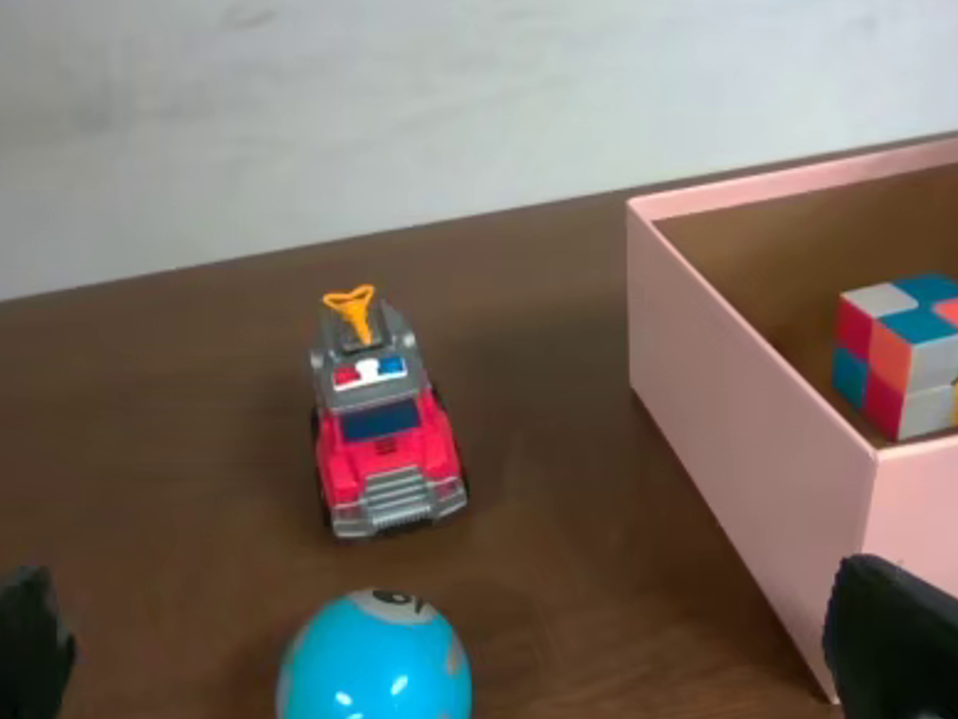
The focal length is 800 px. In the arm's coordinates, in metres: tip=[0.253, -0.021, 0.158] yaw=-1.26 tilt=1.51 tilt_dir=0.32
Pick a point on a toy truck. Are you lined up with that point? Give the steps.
Toy truck: pixel (393, 483)
Spot straight below the gripper: below the image
Gap right in the image ≈ -0.042 m
Gap up in the image ≈ 0.186 m
Image right, in the arm's axes = (cos(yaw), sin(yaw)) = (cos(-1.26), sin(-1.26)) = (0.306, -0.952)
Image up, in the arm's axes = (-sin(yaw), cos(yaw)) = (0.952, 0.306)
Move = gap right × image right + gap up × image up = -0.042 × (0.306, -0.952) + 0.186 × (0.952, 0.306) = (0.164, 0.097) m
New position = tip + move = (0.253, -0.021) + (0.164, 0.097) = (0.417, 0.076) m
Length of the move = √(0.164² + 0.097²) = 0.191 m
Lined up (within 0.02 m)? 0.191 ≥ 0.02, so no
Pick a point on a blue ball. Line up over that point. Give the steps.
Blue ball: pixel (371, 688)
Spot straight below the gripper: below the image
Gap right in the image ≈ -0.038 m
Gap up in the image ≈ 0.078 m
Image right, in the arm's axes = (cos(yaw), sin(yaw)) = (cos(-1.26), sin(-1.26)) = (0.306, -0.952)
Image up, in the arm's axes = (-sin(yaw), cos(yaw)) = (0.952, 0.306)
Move = gap right × image right + gap up × image up = -0.038 × (0.306, -0.952) + 0.078 × (0.952, 0.306) = (0.063, 0.060) m
New position = tip + move = (0.253, -0.021) + (0.063, 0.060) = (0.316, 0.039) m
Length of the move = √(0.063² + 0.060²) = 0.087 m
Lined up to begin with (within 0.02 m)? 0.087 ≥ 0.02, so no
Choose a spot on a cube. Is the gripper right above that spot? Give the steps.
Cube: pixel (927, 339)
Spot straight below the gripper: below the image
Gap right in the image ≈ 0.181 m
Gap up in the image ≈ 0.218 m
Image right, in the arm's axes = (cos(yaw), sin(yaw)) = (cos(-1.26), sin(-1.26)) = (0.306, -0.952)
Image up, in the arm's axes = (-sin(yaw), cos(yaw)) = (0.952, 0.306)
Move = gap right × image right + gap up × image up = 0.181 × (0.306, -0.952) + 0.218 × (0.952, 0.306) = (0.263, -0.106) m
New position = tip + move = (0.253, -0.021) + (0.263, -0.106) = (0.516, -0.127) m
Length of the move = √(0.263² + (-0.106)²) = 0.284 m
Lined up (within 0.02 m)? 0.284 ≥ 0.02, so no
